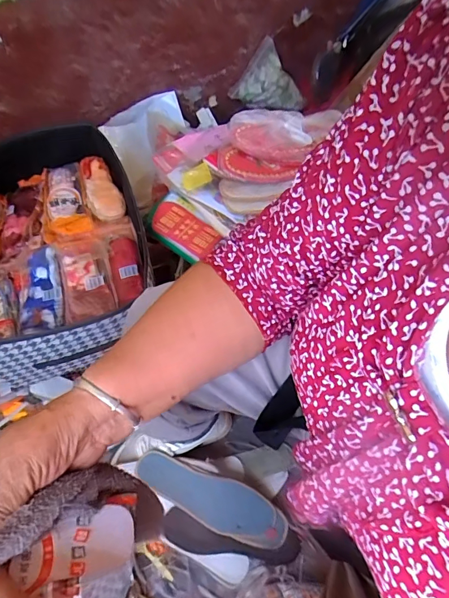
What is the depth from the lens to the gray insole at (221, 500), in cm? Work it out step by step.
Opposite edges: (135, 472), (288, 528)
True size across the view ~ 28.2 cm
Size in pixels = sqrt((288 - 135)**2 + (528 - 472)**2) = 163 px
Focal length ~ 410 px
Depth = focal length * true size / size in pixels = 410 * 28.2 / 163 = 70.9 cm
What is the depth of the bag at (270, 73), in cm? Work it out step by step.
Opposite edges: (228, 94), (301, 94)
True size across the view ~ 24.0 cm
Size in pixels = 301 - 228 = 73 px
Depth = focal length * true size / size in pixels = 410 * 24.0 / 73 = 134.8 cm
